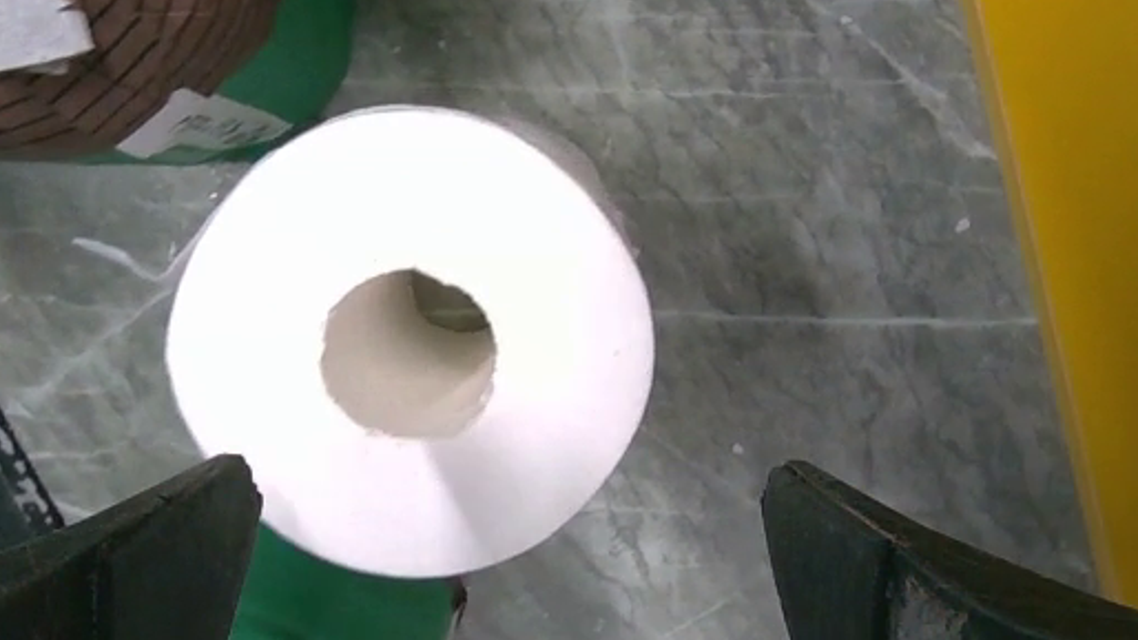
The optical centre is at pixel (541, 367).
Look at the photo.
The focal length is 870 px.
Input: in camera coordinates (x forward, y left, z up), what is the position of the white roll? use cm.
Output: (19.8, 2.9, -1.8)
